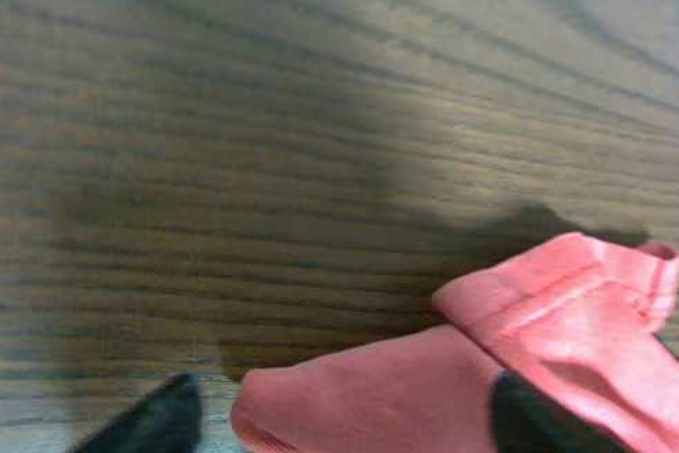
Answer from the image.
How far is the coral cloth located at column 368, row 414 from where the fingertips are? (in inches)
0.6 inches
